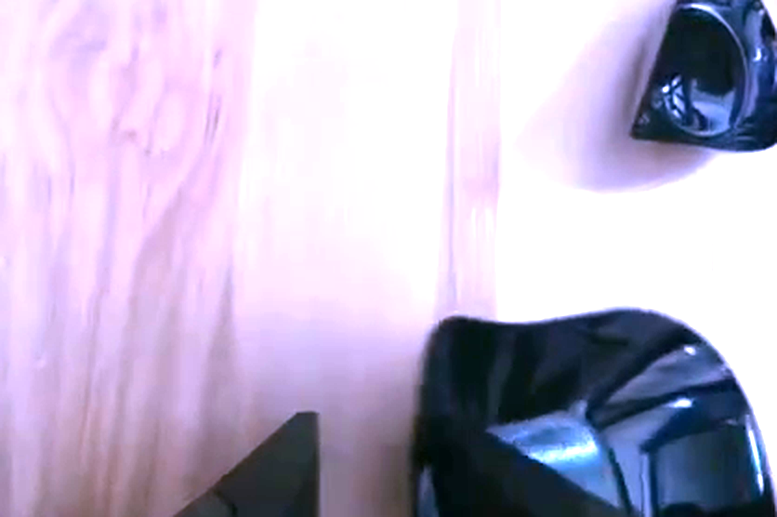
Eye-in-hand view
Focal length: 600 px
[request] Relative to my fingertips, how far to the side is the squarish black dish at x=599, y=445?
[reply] Right by 3.8 centimeters
